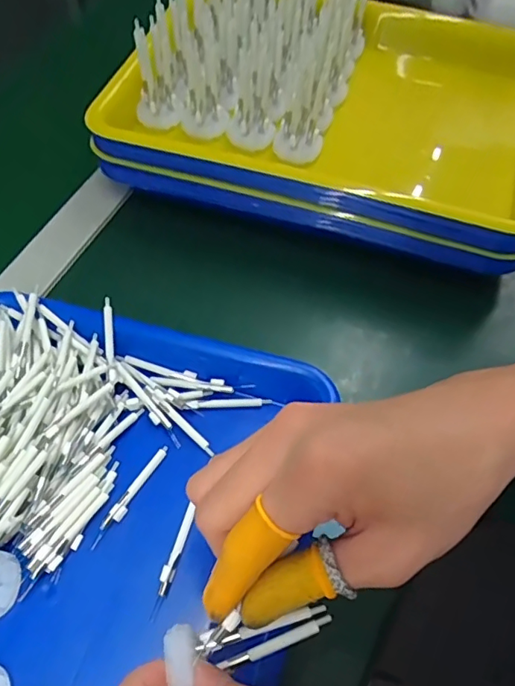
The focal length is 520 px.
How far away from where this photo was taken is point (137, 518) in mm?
275

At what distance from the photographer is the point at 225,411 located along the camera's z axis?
0.324 meters

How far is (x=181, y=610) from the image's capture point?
0.811 feet

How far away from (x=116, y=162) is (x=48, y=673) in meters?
0.345

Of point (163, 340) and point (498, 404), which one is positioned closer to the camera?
point (498, 404)

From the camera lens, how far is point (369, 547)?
191mm

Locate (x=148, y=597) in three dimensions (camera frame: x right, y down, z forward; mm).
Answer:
(-57, 133, 251)

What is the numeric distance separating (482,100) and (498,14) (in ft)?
0.195

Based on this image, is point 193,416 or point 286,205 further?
point 286,205

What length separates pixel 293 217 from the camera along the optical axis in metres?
0.401

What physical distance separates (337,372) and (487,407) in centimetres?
14.8

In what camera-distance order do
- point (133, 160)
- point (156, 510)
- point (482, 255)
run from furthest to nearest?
point (133, 160), point (482, 255), point (156, 510)

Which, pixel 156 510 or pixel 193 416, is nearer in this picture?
pixel 156 510

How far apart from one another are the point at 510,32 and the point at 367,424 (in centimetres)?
41.2

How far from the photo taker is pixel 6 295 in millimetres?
342

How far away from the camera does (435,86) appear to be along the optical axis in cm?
51.6

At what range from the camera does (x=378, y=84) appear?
0.552m

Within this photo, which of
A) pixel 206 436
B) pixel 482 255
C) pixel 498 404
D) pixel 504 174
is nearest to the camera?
pixel 498 404

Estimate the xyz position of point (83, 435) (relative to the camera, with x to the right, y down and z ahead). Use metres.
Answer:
(-0.099, 0.054, 0.287)

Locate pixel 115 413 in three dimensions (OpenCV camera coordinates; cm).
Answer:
(-8.6, 4.5, 30.8)

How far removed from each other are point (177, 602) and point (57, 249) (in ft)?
1.053

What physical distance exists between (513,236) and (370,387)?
128mm

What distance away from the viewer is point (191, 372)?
1.102 feet
